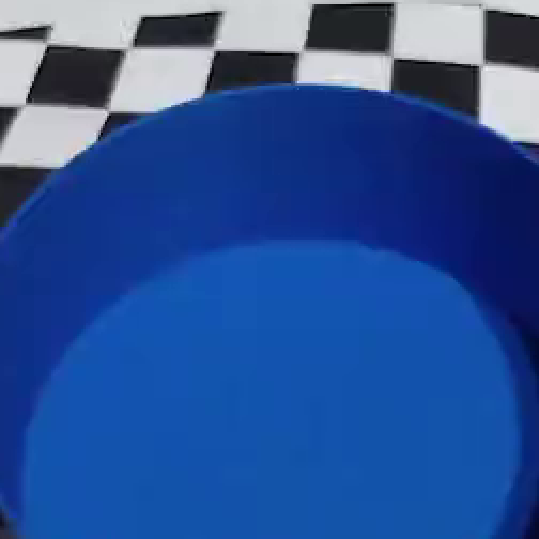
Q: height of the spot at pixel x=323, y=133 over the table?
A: 2.7 cm
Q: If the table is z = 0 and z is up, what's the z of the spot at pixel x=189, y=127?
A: 3.3 cm
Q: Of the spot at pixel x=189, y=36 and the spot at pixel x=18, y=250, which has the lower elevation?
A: the spot at pixel x=189, y=36
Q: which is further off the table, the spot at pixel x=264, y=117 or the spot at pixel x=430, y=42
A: the spot at pixel x=264, y=117
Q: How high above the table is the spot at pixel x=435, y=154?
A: 2.7 cm
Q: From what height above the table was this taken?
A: 17.4 cm
